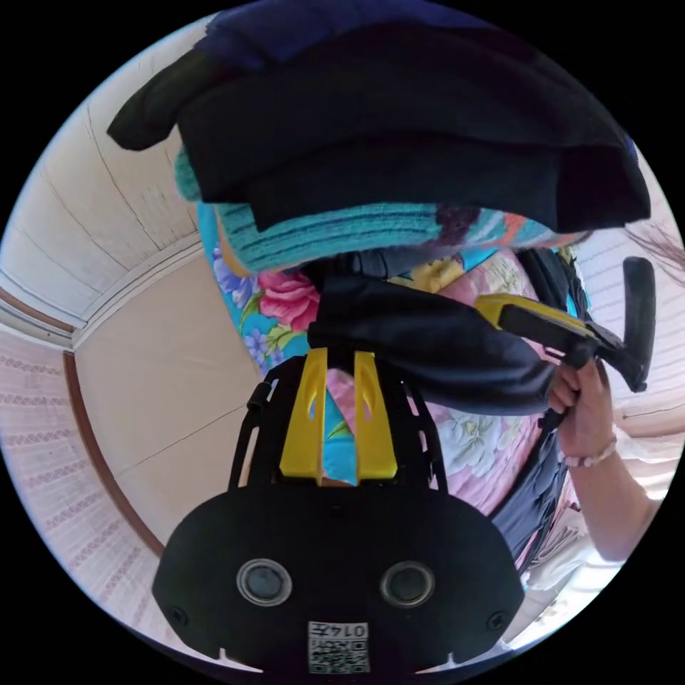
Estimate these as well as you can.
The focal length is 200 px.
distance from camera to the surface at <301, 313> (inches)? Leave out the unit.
9.5

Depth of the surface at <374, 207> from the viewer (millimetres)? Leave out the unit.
83

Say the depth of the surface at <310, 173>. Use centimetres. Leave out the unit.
5.5

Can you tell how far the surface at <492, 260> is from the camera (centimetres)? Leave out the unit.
34.6

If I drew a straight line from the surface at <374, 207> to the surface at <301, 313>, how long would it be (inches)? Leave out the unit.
6.8

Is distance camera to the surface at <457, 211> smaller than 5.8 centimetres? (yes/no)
No.

